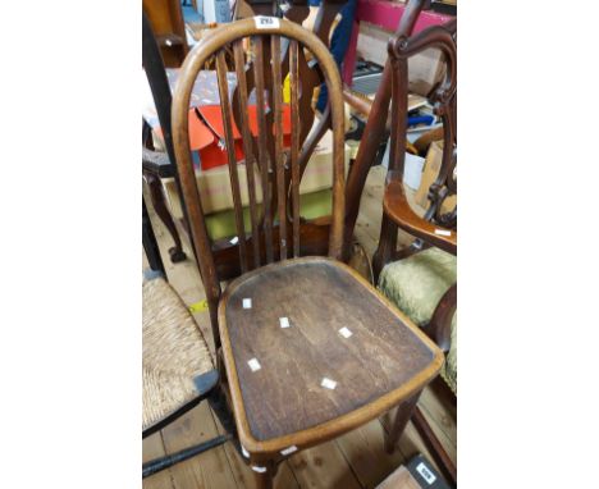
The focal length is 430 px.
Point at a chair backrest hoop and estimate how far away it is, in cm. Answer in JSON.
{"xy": [182, 129], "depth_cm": 70.0}
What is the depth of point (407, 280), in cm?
95.3
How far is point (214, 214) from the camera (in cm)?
111.4
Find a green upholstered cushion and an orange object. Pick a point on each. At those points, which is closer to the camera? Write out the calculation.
Green upholstered cushion: at (424, 293), depth: about 91.6 cm
Orange object: at (218, 129), depth: about 100.7 cm
Compare the depths: 91.6 < 100.7
Answer: green upholstered cushion
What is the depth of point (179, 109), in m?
0.691
